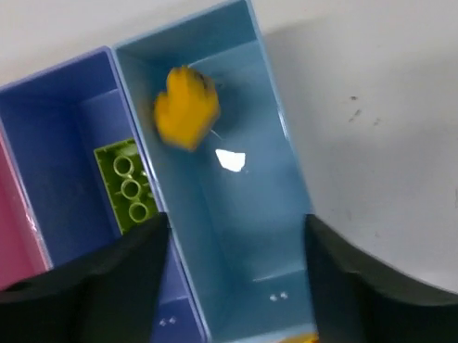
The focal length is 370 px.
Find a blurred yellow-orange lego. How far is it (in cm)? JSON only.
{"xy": [185, 108], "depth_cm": 18.6}
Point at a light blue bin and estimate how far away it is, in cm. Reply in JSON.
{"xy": [241, 225], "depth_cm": 25.3}
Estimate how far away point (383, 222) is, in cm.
24.2
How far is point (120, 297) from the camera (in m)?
0.093
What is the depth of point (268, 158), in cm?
24.6
